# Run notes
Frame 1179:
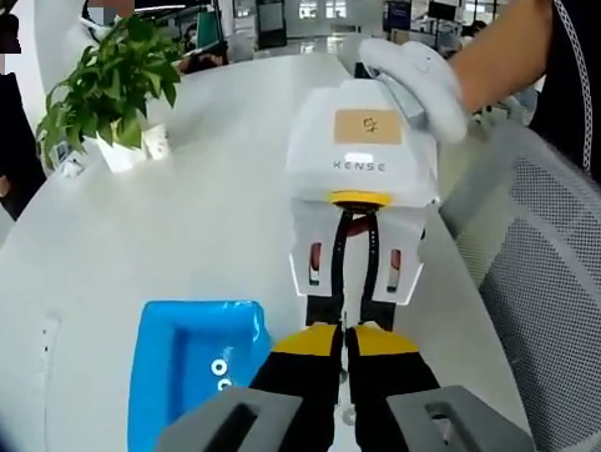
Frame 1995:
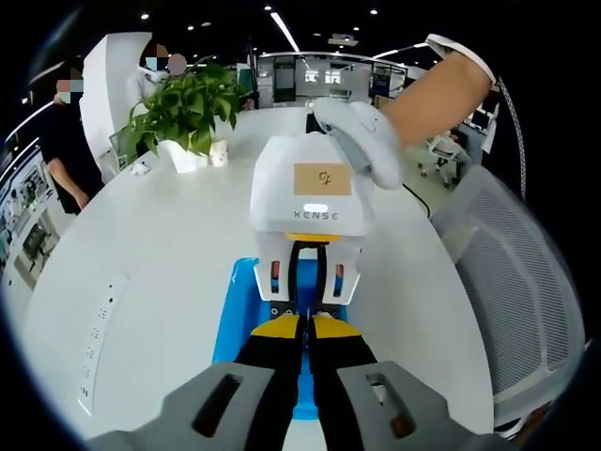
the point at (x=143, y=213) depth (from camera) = 37.6 centimetres.
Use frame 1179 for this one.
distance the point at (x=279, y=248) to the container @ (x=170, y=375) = 19.5 centimetres.
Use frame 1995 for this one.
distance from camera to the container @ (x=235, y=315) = 19.1 centimetres.
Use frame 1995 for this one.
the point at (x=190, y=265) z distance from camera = 27.2 centimetres.
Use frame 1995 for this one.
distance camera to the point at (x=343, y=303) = 15.2 centimetres.
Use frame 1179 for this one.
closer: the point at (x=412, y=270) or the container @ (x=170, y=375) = The point at (x=412, y=270).
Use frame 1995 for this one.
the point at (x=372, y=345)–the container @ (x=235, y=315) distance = 15.8 centimetres.
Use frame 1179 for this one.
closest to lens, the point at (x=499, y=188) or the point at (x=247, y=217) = The point at (x=499, y=188).
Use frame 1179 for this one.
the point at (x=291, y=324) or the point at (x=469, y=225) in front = The point at (x=291, y=324).
